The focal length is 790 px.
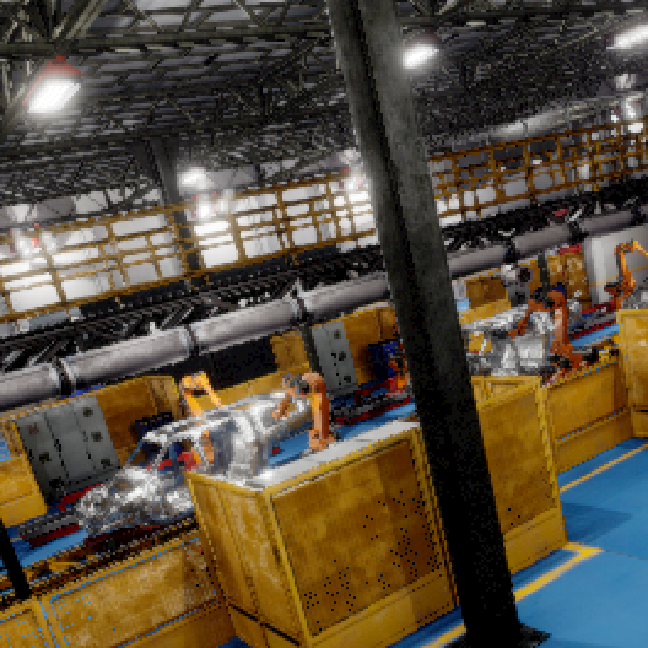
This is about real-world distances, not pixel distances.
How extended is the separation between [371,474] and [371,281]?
21.6 ft

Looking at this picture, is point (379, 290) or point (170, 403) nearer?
point (379, 290)

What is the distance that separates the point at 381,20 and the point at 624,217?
12.5m

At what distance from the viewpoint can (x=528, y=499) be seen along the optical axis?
950cm

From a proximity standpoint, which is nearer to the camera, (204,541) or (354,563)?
(354,563)

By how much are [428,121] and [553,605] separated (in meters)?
35.3

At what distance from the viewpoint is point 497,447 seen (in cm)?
926

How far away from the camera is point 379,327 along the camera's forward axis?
87.3 feet

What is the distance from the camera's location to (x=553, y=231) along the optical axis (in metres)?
16.8

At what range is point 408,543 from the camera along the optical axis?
28.6ft

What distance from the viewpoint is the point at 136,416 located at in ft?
73.3

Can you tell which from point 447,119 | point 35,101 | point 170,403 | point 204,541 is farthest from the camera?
point 447,119

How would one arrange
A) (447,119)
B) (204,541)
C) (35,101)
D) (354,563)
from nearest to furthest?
(354,563), (204,541), (35,101), (447,119)

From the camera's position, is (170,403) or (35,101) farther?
(170,403)

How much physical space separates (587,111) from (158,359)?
85.4ft

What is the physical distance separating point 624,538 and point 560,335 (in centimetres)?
781

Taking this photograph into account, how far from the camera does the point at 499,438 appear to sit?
9287 millimetres

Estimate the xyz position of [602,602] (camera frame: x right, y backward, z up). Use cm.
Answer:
(308, -799, -305)

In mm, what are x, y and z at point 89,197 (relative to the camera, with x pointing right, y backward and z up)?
(-9864, -36727, 4908)

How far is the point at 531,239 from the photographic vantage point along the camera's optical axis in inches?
649

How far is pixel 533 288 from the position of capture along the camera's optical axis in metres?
30.3

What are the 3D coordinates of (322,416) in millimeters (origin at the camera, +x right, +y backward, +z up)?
(19, -13593, -1670)

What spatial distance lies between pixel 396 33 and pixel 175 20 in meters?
11.4
